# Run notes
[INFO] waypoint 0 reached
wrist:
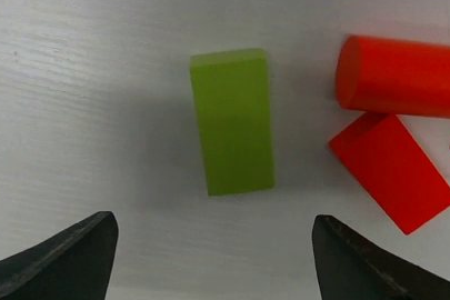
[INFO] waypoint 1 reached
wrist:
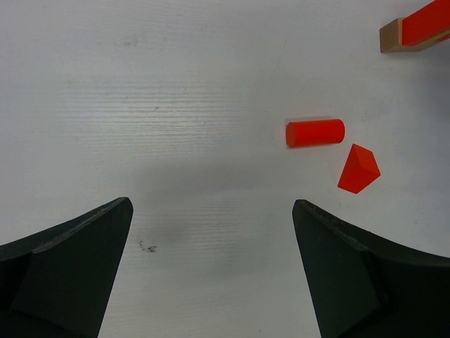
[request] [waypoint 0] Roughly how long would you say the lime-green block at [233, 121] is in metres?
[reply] It measures roughly 0.053 m.
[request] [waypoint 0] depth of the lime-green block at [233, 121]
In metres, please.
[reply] It's 0.150 m away.
